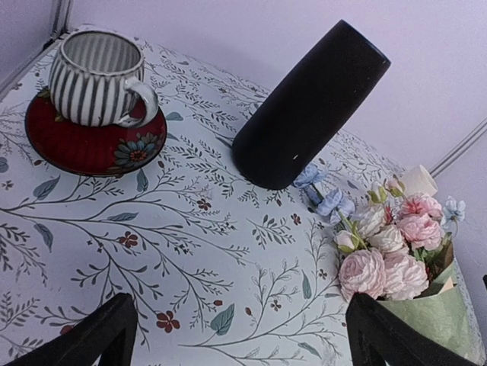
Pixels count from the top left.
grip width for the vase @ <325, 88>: 8.1 cm
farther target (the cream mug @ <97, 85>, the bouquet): the bouquet
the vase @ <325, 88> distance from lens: 23.4 cm
